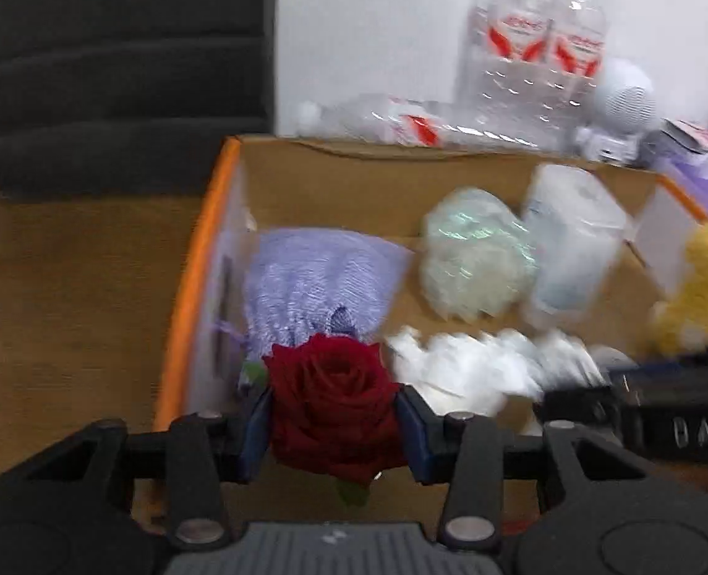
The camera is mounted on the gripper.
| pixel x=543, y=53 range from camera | 14 inches |
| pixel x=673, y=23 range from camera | 14 inches |
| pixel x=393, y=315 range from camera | 10 inches |
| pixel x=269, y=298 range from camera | 8 inches |
